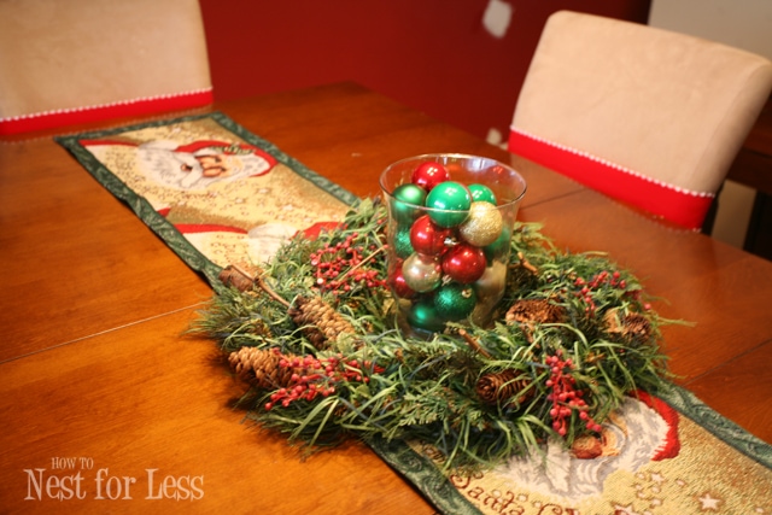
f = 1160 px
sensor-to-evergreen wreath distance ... 1.2 m.
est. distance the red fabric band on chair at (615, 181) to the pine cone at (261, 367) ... 0.9 m.
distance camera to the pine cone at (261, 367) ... 1.2 m.
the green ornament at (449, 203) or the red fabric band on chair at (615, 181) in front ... The green ornament.
